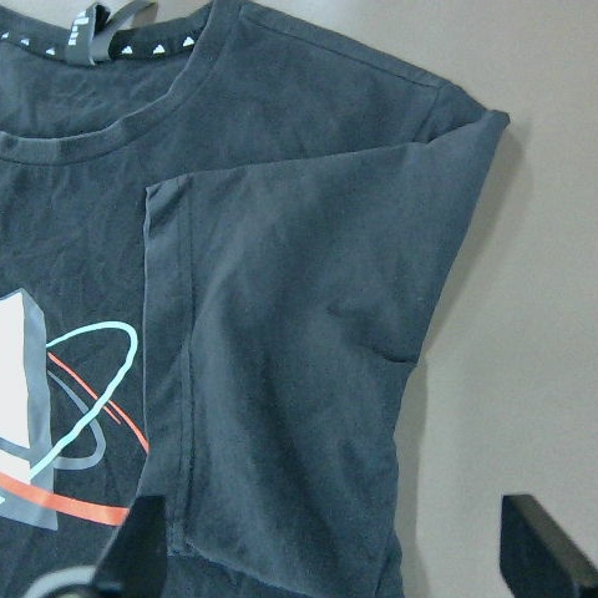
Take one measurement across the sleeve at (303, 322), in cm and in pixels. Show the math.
Physical size ≈ 13.0 cm
Opposite edges: (147, 283), (419, 351)
Size in the image = √((419 − 147)² + (351 − 283)²) = 280 px
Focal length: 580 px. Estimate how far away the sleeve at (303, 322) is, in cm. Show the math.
Depth = focal length × physical size ÷ size in the image = 580 × 13.0 ÷ 280 = 26.9 cm
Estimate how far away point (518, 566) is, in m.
0.124
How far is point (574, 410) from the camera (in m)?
0.226
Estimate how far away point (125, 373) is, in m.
0.267
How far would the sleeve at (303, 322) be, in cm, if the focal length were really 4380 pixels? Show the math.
Depth = focal length × physical size ÷ size in the image = 4380 × 13.0 ÷ 280 = 203.4 cm
